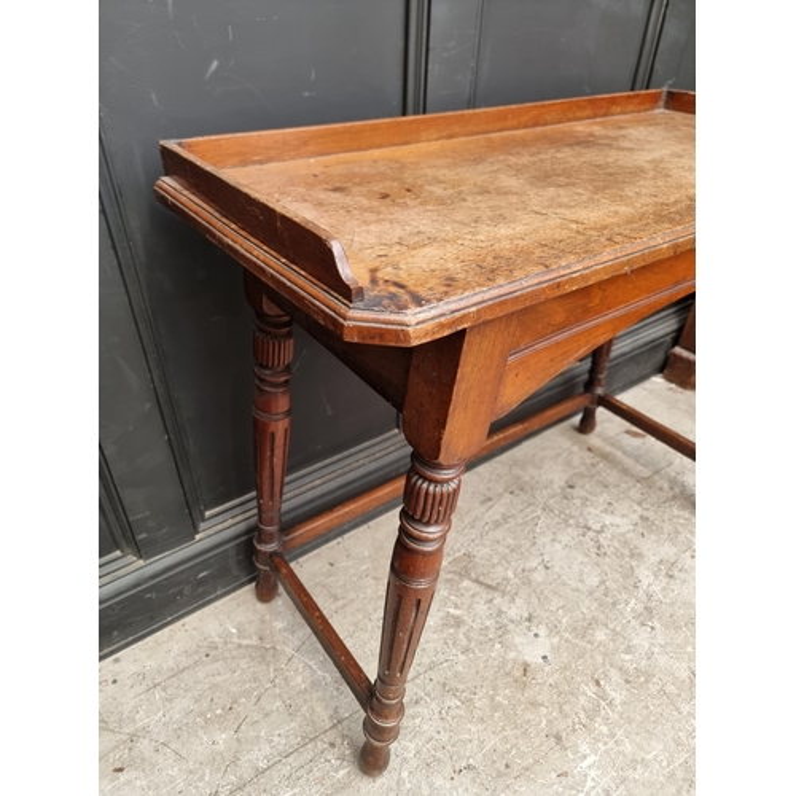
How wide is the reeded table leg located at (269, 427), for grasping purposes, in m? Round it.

0.06 m

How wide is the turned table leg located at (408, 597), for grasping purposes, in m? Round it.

0.07 m

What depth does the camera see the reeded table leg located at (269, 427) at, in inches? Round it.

70 in

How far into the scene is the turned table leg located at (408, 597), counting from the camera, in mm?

1462 mm

